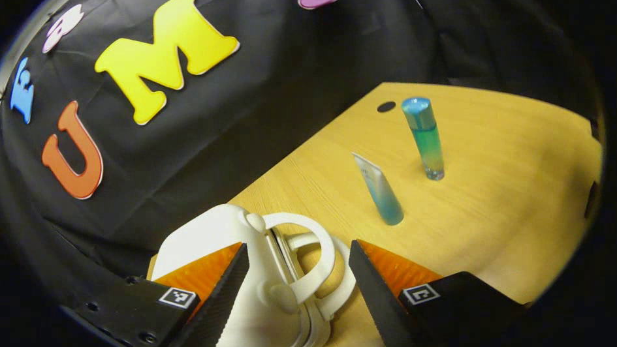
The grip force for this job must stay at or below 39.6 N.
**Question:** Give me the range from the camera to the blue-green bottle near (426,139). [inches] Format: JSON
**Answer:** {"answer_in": 8.2}

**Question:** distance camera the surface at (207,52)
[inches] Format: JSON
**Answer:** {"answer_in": 14.2}

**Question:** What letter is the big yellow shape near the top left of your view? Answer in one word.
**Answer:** M

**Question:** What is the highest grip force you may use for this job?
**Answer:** You may use a grip force of up to 39.6 N.

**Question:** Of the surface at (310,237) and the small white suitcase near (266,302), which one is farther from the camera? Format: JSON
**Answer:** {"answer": "surface at (310,237)"}

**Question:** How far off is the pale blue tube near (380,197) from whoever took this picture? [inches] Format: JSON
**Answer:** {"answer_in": 8.3}

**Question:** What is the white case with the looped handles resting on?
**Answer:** The wooden table

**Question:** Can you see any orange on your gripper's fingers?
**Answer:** Yes, on both fingers

